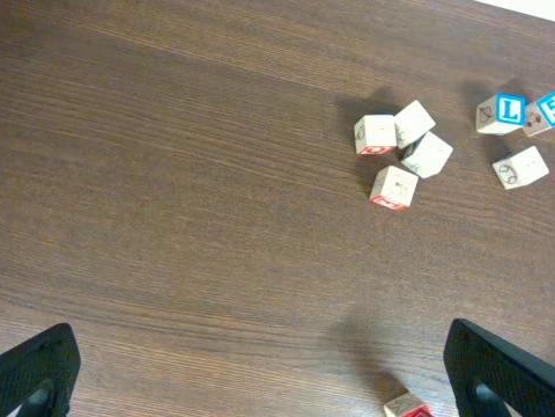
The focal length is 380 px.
The distance from the camera to the spot at pixel <310, 284> is 36.1 cm.
The spot at pixel <364, 181> appears at a camera distance of 38.3 cm.
Measured from the camera, the spot at pixel <489, 389> is 8.1 cm away.
